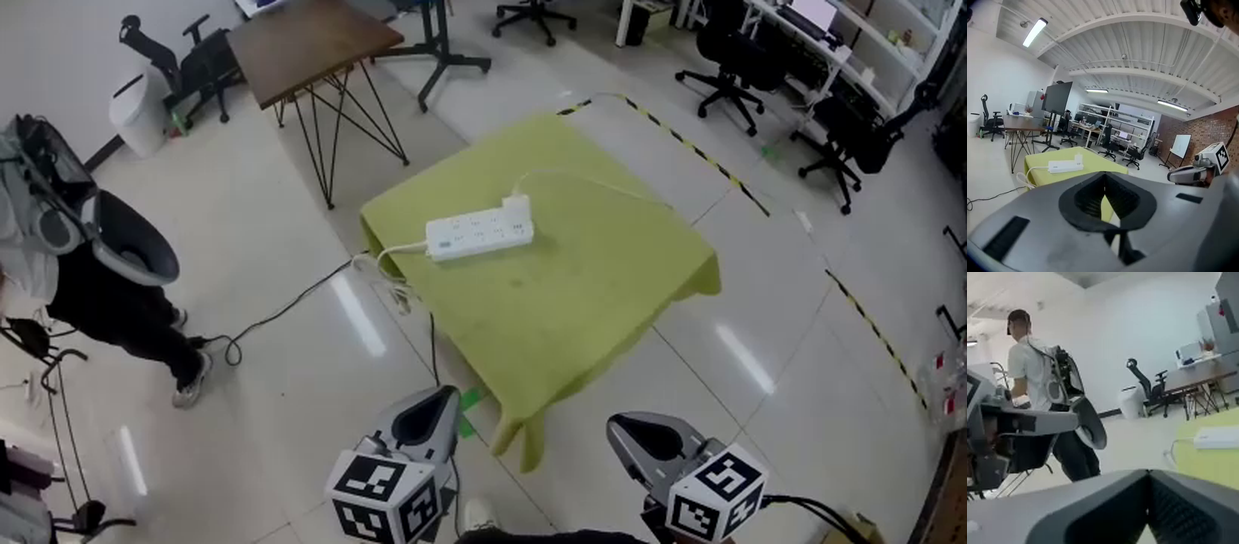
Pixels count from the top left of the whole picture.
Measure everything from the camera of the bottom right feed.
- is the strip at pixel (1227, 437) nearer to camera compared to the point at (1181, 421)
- Yes.
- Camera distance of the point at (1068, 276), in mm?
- Somewhere near 2949mm.
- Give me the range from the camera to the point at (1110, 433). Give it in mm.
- It's about 3251mm away.
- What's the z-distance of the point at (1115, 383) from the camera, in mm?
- Depth: 3907mm.
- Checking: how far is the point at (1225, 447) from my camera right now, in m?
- 0.471m.
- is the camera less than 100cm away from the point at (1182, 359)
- No.
